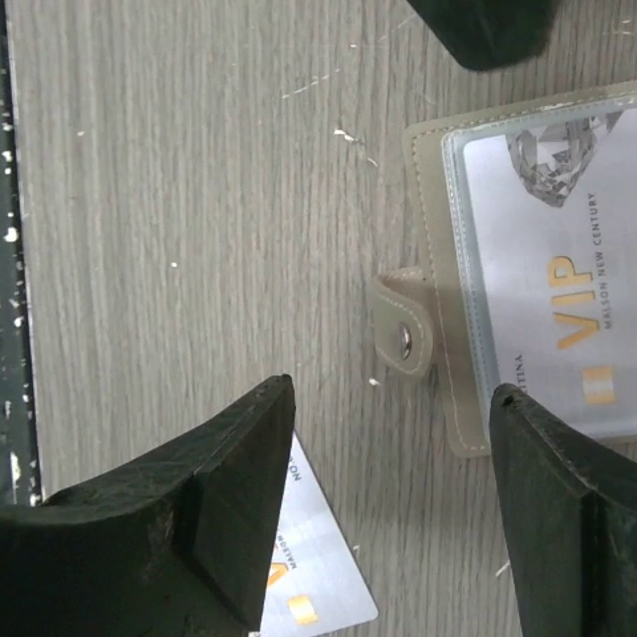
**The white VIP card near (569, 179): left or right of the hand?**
Right

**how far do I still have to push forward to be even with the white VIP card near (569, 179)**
Roughly 0.050 m

